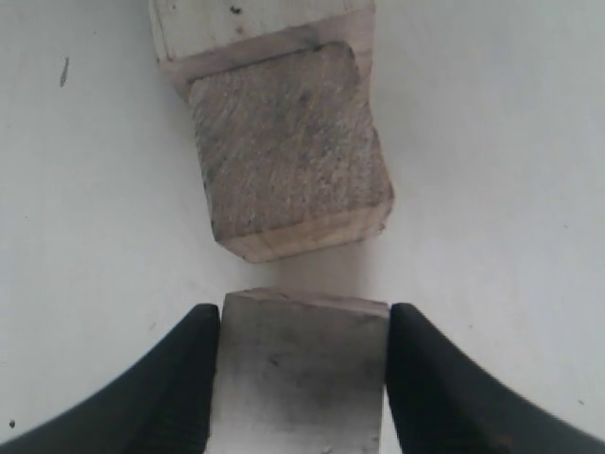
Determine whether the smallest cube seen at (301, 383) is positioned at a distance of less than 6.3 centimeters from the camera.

No.

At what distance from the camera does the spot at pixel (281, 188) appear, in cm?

Roughly 12.2 centimeters.

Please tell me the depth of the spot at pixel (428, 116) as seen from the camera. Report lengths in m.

Roughly 0.178 meters.

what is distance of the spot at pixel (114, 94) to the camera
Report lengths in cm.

Roughly 19.7 centimeters.

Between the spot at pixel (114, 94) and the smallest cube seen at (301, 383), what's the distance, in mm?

Roughly 150 millimeters.

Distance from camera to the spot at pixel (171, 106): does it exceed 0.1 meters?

Yes.

